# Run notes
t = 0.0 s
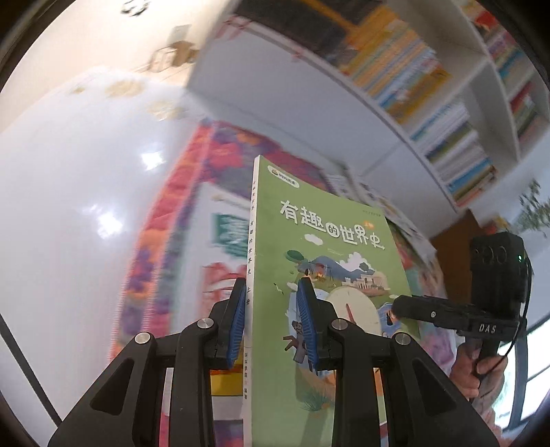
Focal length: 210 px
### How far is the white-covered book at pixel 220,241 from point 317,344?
151 mm

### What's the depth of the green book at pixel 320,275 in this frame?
144 mm

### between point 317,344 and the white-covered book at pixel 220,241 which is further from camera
the white-covered book at pixel 220,241

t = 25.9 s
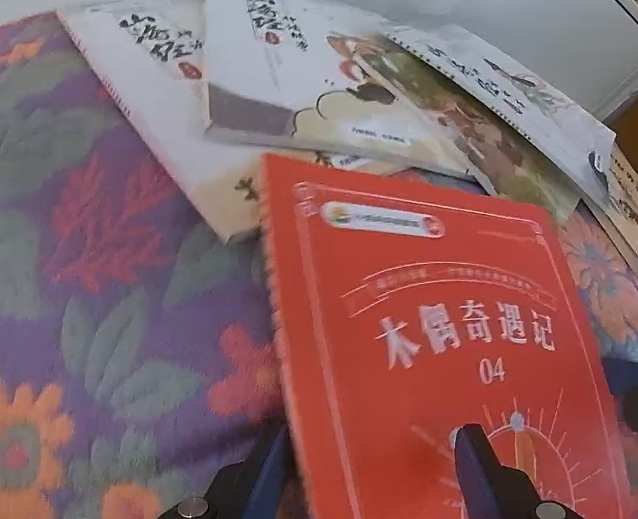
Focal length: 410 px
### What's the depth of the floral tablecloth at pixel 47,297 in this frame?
110 mm

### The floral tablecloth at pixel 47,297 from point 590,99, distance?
679 mm

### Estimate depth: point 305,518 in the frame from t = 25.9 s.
101 mm

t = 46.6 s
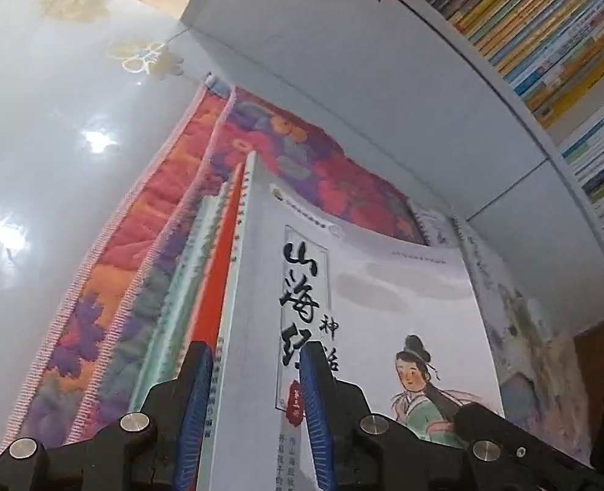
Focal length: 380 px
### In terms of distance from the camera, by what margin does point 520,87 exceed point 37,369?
310 mm

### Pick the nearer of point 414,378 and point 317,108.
point 414,378

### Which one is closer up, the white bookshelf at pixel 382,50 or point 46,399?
point 46,399

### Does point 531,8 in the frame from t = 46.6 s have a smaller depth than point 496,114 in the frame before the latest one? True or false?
false

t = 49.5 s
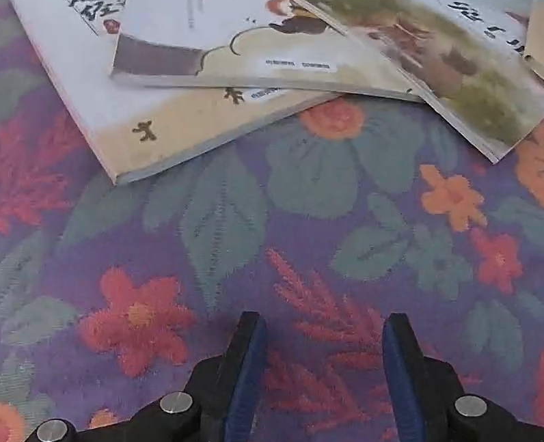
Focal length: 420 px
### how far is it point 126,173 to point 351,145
93 mm

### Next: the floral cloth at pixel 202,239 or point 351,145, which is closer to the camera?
the floral cloth at pixel 202,239

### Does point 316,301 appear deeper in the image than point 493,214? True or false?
false

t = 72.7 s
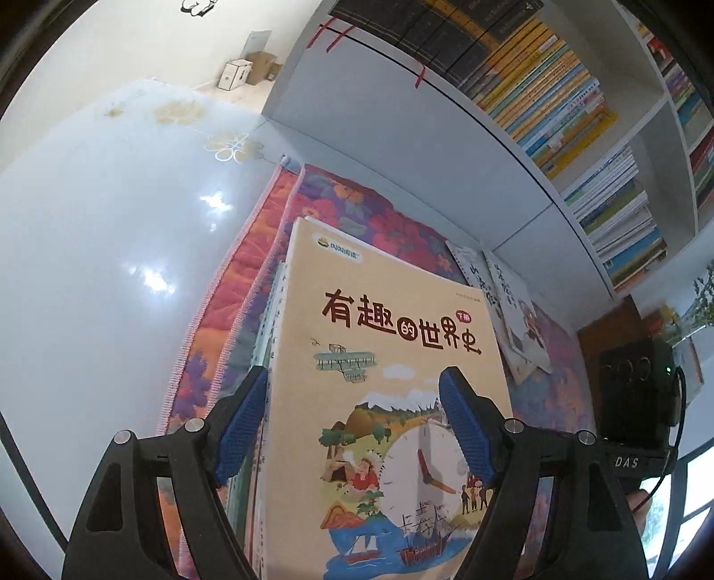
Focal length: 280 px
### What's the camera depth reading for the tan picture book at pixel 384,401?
132 mm

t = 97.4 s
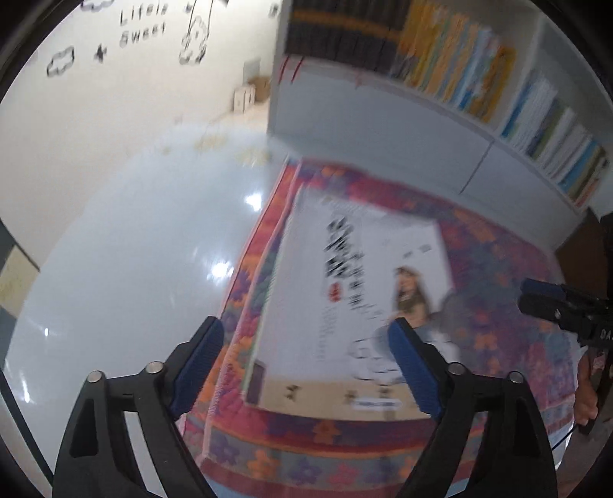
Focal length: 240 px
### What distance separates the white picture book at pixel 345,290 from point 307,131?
420 mm

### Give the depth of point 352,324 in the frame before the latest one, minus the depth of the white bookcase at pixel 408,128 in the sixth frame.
-269 mm

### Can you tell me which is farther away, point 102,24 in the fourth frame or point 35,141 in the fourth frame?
point 102,24 in the fourth frame

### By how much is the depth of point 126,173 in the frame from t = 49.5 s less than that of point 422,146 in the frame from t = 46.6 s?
341 mm

